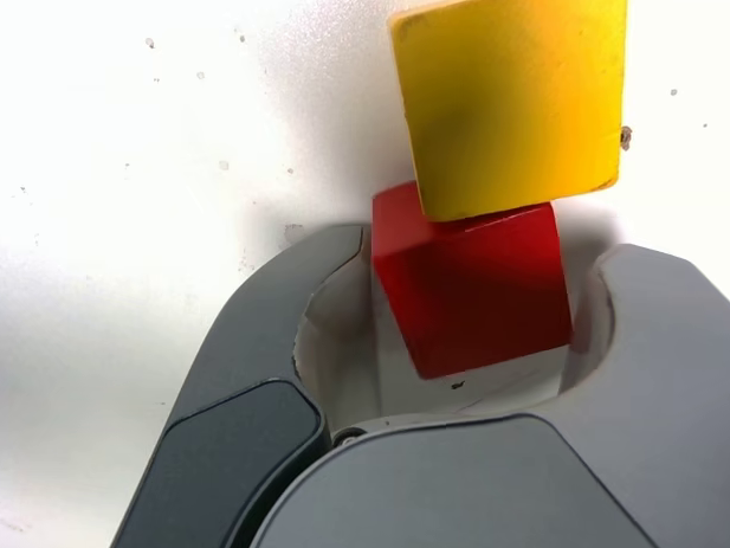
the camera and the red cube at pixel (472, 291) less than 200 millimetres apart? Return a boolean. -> True
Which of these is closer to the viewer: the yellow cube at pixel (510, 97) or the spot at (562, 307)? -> The yellow cube at pixel (510, 97)
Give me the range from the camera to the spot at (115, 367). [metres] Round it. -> 0.17 metres
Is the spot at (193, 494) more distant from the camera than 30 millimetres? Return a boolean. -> True
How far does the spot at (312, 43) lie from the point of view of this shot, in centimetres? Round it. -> 12 centimetres
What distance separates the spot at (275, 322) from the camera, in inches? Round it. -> 3 inches
